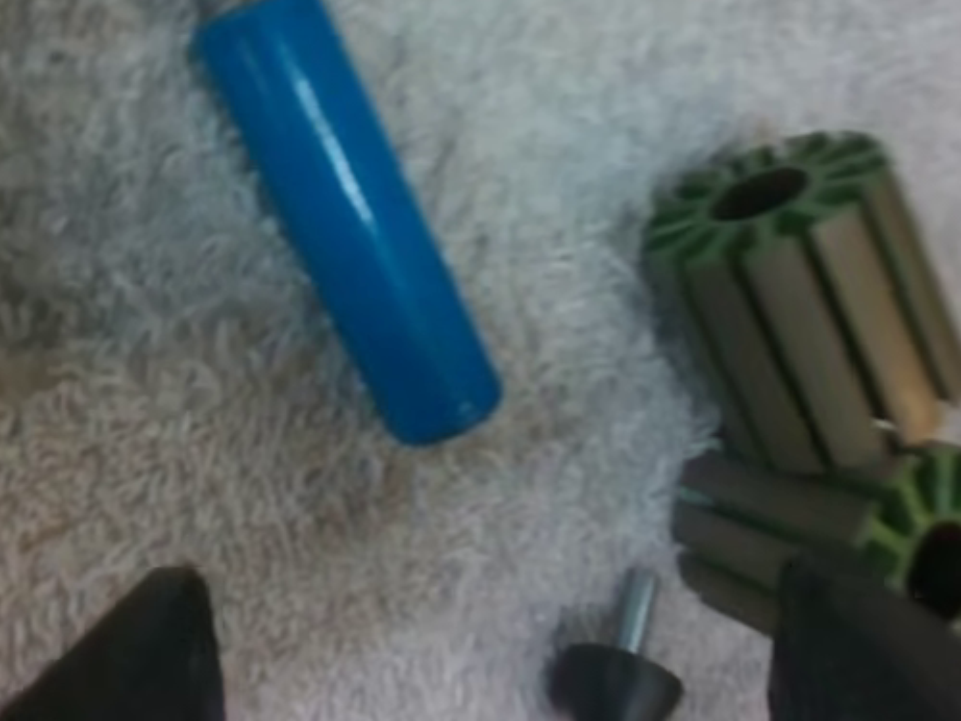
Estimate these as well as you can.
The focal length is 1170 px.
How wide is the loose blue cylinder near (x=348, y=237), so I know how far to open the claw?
1.7 centimeters
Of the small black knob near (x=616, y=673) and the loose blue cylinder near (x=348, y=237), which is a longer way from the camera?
the small black knob
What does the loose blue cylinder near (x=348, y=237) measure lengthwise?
6.4 centimeters
